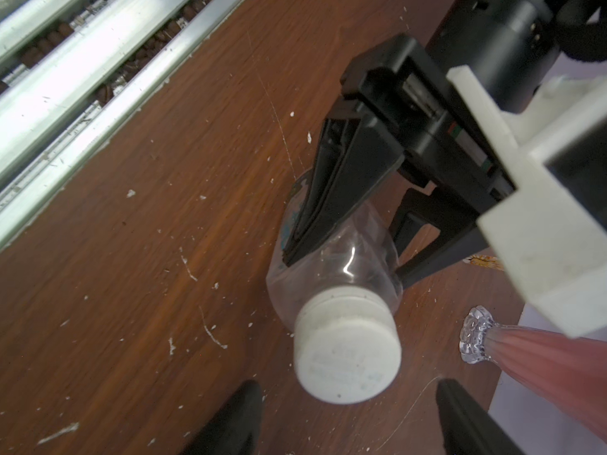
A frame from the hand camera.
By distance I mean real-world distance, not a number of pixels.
measured distance the spot at [31, 419] to the spot at [243, 139]: 21.0 cm
distance between the spot at [356, 343] and the spot at [181, 116]: 19.0 cm
the spot at [400, 267] to the spot at [356, 343] depth separation: 5.8 cm
the spot at [181, 116] distance from lens: 21.1 cm
deeper of the spot at [50, 296] and the spot at [576, 120]: the spot at [50, 296]
depth at the spot at [243, 139]: 23.4 cm
range the spot at [576, 120] to the spot at [400, 267]: 10.4 cm
